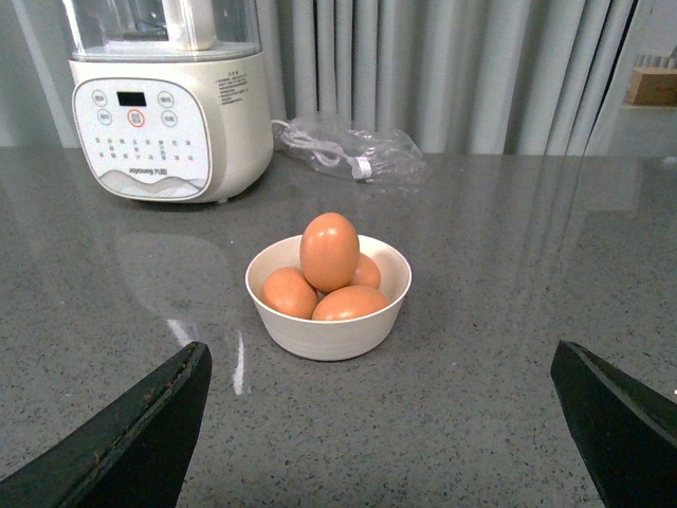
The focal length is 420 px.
The axial distance from the jaws to the white bowl at 328,341 is 13.3 centimetres.
The lateral move that lines the hand up with the egg at 330,242 is 1.5 centimetres left.
I need to move sideways to line up with the white bowl at 328,341, and the move is 1.5 centimetres left.
The egg at 330,242 has a depth from the camera of 28.7 centimetres.
